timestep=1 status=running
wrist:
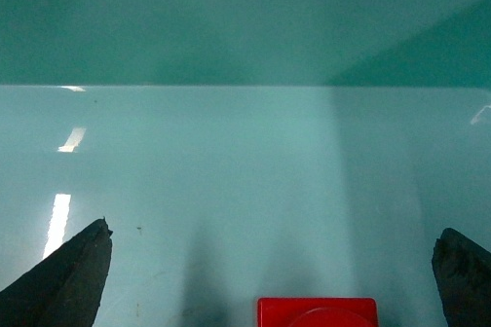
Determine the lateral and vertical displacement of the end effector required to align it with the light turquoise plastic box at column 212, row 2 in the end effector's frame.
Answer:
left: 1 inch, then up: 2 inches
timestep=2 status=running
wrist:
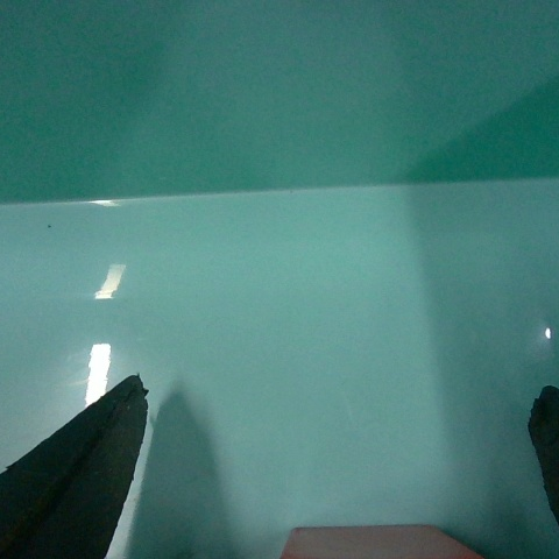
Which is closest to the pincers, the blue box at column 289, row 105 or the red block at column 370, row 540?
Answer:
the red block
